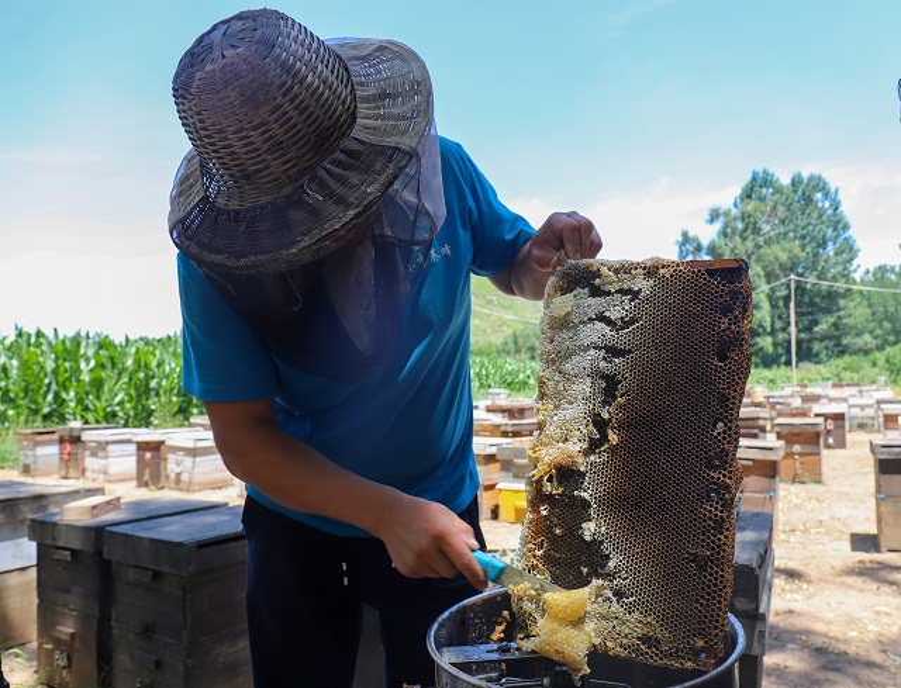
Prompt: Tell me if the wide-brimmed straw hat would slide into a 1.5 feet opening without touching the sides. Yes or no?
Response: Yes.

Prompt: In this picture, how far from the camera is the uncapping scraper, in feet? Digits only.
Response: 5.2

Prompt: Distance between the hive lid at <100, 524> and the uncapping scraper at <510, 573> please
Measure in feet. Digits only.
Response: 5.5

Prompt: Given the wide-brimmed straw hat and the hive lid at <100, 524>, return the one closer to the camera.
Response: wide-brimmed straw hat

